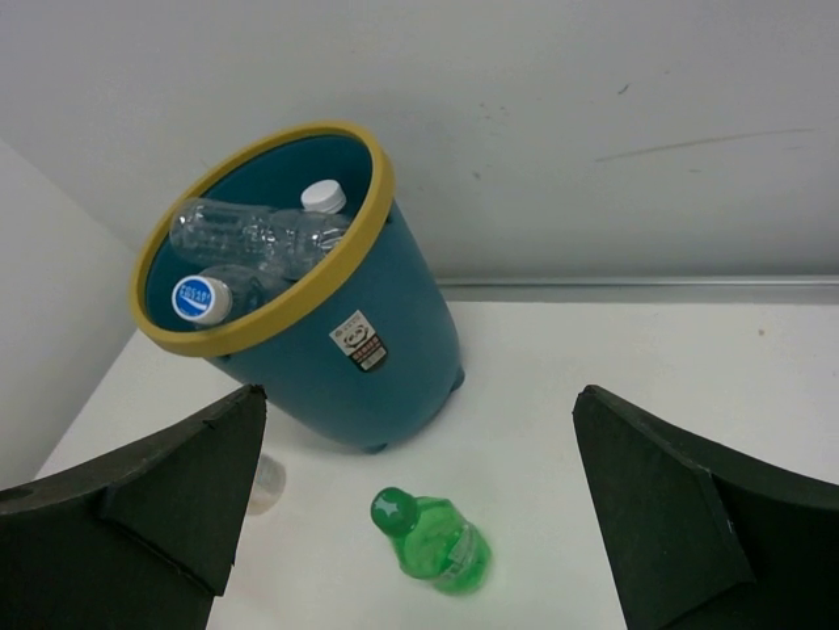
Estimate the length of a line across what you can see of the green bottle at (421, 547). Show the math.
Real size ≈ 6.0 cm
Edges: (401, 568), (458, 510)
Size in the image = √((458 - 401)² + (568 - 510)²) = 81 px
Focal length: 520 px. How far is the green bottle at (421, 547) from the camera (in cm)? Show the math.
Distance = focal length × real size / size in the image = 520 × 6.0 / 81 = 38.5 cm
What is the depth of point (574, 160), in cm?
51.7
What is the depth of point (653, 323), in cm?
53.7
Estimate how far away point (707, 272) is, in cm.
57.5
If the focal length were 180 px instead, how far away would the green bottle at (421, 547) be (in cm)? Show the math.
Distance = focal length × real size / size in the image = 180 × 6.0 / 81 = 13.3 cm
